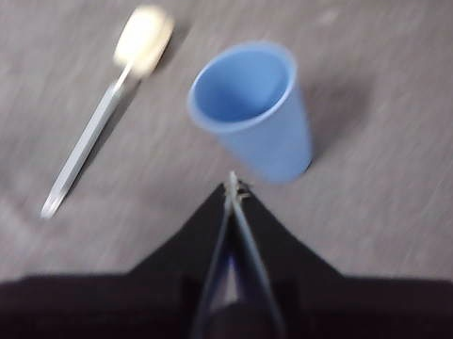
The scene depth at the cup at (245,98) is 37.5 cm.
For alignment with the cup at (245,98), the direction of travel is right.
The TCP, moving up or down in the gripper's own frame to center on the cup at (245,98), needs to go 5.2 cm down.
